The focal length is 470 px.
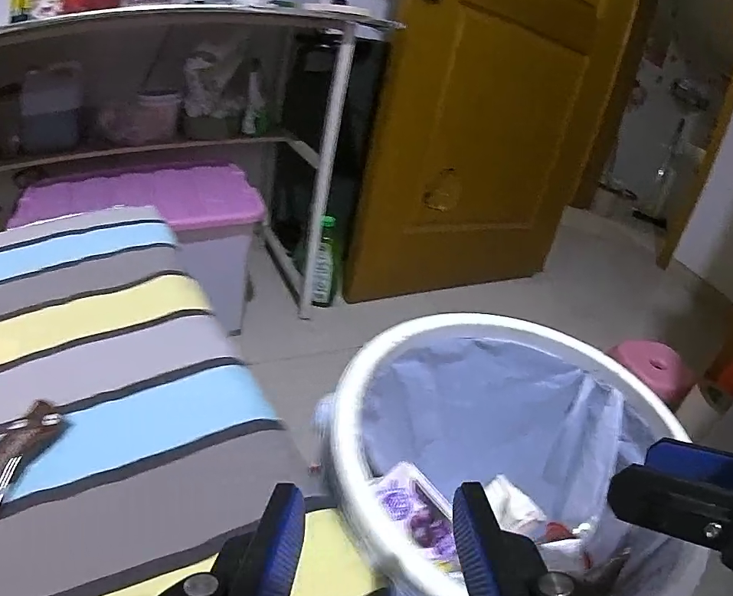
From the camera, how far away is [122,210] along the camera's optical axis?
0.400 meters

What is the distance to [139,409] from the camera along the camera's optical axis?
0.217 metres

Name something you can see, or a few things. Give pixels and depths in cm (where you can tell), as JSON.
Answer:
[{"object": "striped table", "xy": [120, 312], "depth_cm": 27.8}, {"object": "brown snack wrapper", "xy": [5, 473], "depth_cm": 15.7}, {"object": "yellow door", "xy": [488, 67], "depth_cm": 105.2}, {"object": "pink-lidded box", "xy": [158, 205]}]

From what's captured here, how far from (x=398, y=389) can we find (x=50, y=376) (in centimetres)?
22.1

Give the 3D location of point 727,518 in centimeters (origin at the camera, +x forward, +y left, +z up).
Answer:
(9.3, -10.3, -5.8)

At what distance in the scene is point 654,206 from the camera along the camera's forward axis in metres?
3.024

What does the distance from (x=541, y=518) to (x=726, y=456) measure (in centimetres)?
22.2

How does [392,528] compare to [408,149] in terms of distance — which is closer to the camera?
[392,528]

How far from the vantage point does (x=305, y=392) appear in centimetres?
96.8

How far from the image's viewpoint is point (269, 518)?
94mm

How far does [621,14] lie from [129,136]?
4.702 feet

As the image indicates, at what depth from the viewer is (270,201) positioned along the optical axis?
139.8 cm

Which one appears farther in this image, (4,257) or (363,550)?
(4,257)

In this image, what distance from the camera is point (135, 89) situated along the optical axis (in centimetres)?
106.2

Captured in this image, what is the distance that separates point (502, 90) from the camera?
111.6 cm

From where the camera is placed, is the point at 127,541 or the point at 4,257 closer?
the point at 127,541

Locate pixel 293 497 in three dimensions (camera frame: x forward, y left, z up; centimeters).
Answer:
(10.4, 1.8, -4.7)

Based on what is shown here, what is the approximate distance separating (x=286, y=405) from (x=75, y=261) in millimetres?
660
